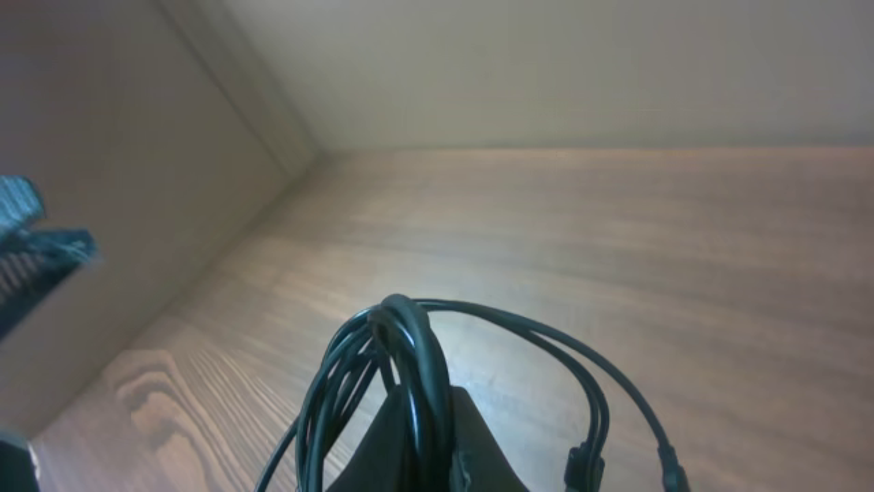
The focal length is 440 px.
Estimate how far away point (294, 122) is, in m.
1.01
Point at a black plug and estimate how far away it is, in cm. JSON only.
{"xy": [578, 458], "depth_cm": 35.1}
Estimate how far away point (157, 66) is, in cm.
81.7
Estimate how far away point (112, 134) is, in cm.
78.4
